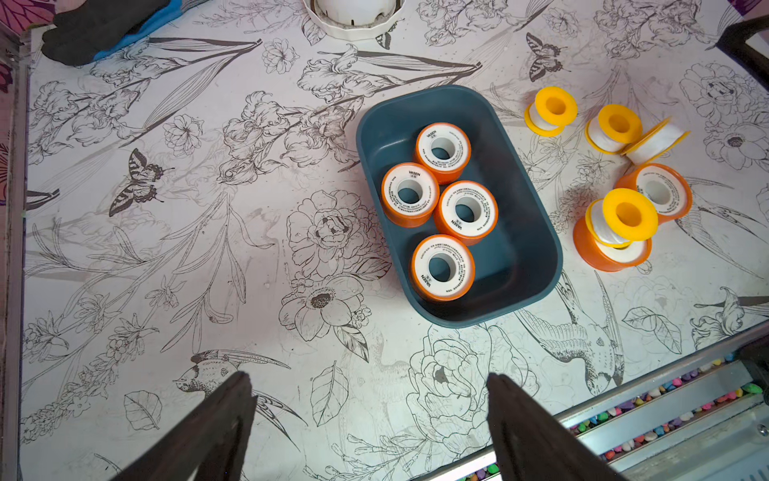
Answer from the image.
If you stood in front of the camera looking at it, would the yellow spool at pixel column 554, row 112 be on your left?
A: yes B: no
Answer: A
Does a band rising from the image's bottom edge touch the orange spool at pixel column 594, row 253 before it touches the yellow spool at pixel column 554, row 112?
A: yes B: no
Answer: A
